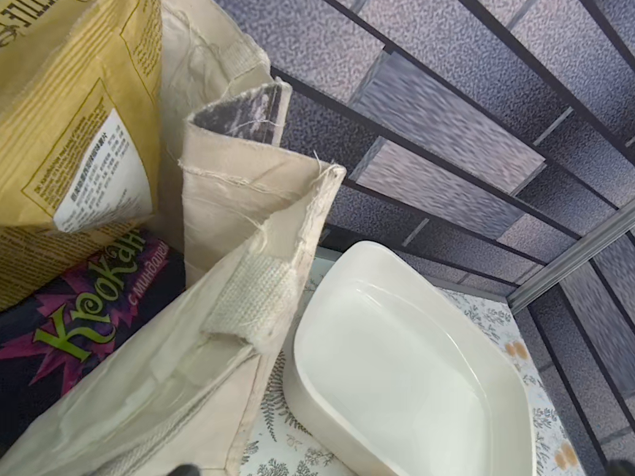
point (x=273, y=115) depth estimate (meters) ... 0.262
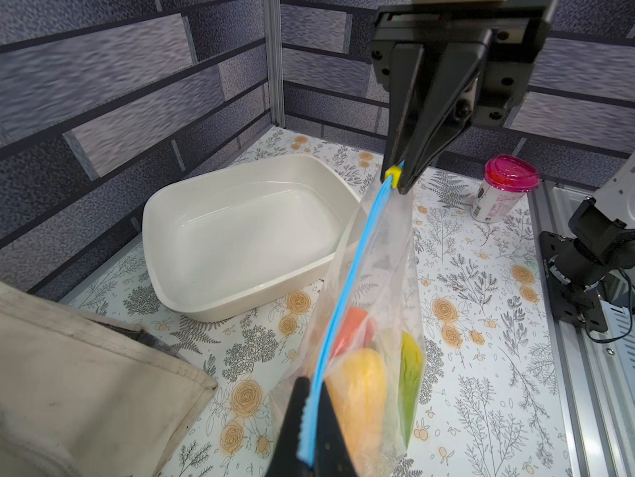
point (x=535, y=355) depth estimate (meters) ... 0.409
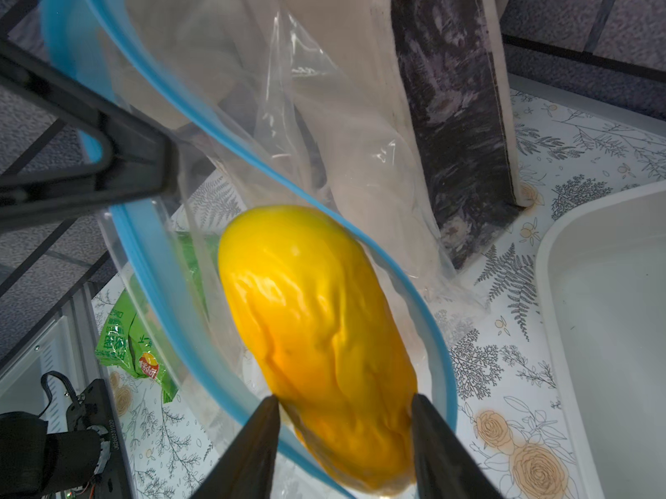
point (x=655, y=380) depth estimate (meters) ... 0.220
